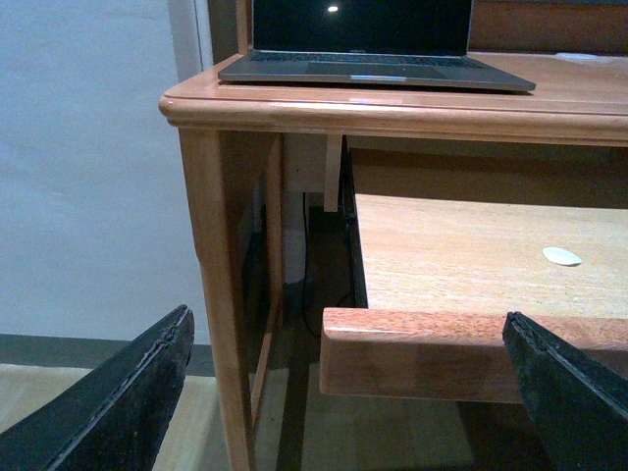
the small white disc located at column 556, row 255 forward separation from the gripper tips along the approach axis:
16 centimeters
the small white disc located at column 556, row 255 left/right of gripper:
right
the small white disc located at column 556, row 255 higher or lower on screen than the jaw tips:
higher
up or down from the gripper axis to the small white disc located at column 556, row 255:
down
